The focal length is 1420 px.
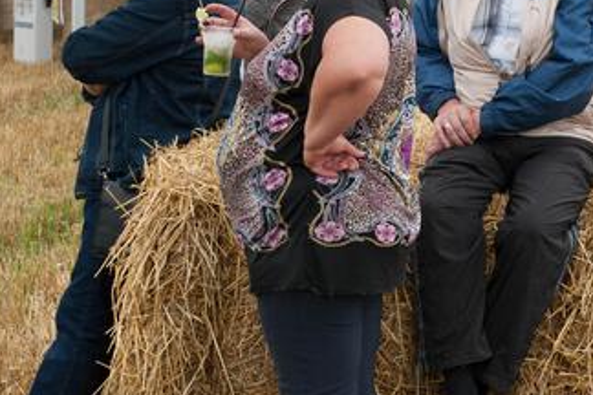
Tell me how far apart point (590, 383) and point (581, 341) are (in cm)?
10

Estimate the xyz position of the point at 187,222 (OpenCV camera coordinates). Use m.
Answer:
(-0.25, 0.06, 3.29)

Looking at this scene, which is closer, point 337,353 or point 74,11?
point 337,353

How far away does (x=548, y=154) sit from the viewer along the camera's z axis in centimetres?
337

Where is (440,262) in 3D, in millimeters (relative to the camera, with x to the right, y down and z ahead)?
(326, 147, 3213)

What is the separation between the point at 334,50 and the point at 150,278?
0.87 meters

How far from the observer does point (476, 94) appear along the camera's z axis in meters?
3.52

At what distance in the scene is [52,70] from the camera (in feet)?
44.7

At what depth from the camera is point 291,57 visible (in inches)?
110

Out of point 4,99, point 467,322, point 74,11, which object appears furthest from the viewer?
point 74,11

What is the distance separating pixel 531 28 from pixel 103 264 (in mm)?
1203

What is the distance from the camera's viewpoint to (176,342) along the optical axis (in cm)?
331

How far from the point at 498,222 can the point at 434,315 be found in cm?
29

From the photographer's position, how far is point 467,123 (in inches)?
134

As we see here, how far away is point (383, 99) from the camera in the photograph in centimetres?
282

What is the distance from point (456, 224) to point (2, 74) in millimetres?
10200

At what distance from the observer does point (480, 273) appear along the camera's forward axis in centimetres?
324

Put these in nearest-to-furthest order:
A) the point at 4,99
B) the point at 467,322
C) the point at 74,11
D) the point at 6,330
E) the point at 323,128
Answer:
the point at 323,128, the point at 467,322, the point at 6,330, the point at 4,99, the point at 74,11

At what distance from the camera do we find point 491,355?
10.6 feet

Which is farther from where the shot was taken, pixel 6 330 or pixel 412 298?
pixel 6 330

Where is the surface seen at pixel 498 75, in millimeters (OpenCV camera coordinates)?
(502, -302, 3512)

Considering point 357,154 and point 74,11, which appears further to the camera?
point 74,11

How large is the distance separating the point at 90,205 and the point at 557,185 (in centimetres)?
120
